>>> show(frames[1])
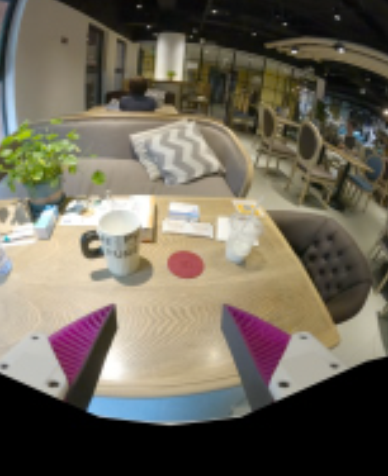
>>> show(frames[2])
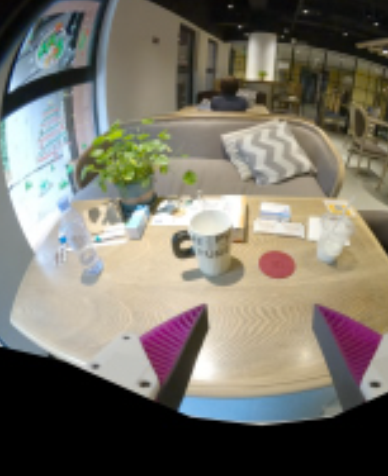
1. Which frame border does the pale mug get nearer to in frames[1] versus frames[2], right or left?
Left
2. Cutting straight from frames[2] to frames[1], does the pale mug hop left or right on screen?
Left
